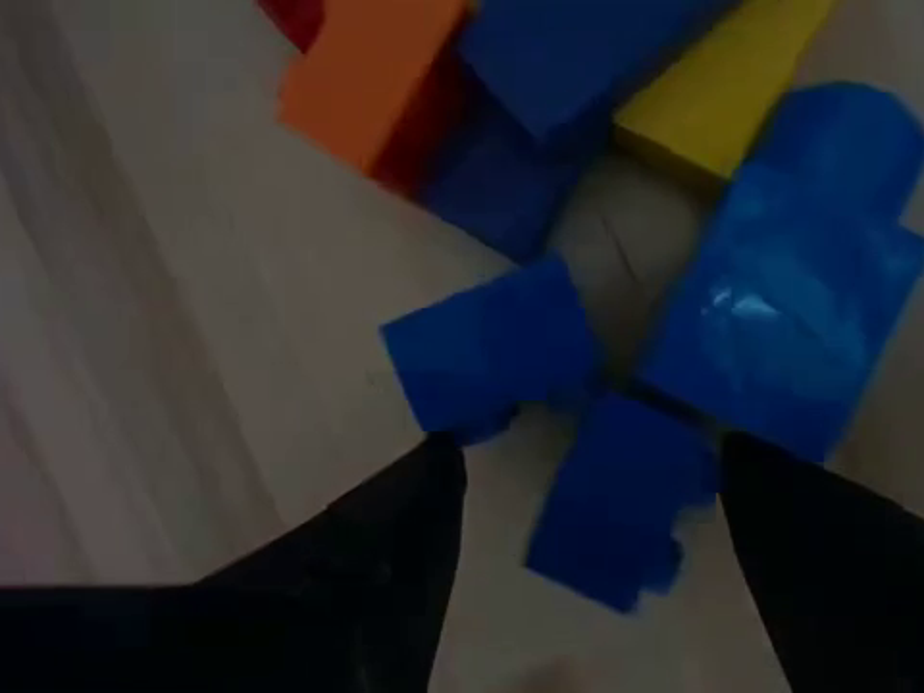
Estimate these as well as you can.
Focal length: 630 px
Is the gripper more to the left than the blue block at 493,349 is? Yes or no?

no

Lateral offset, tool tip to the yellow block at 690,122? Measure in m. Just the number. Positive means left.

-0.014

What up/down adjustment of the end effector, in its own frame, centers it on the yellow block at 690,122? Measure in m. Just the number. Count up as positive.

0.056

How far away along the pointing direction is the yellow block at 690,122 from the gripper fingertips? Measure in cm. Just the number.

2.1

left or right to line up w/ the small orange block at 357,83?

left

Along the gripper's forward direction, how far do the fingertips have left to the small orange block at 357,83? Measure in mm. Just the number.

14

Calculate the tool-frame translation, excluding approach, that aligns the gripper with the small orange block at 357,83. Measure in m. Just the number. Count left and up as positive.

0.042, 0.062

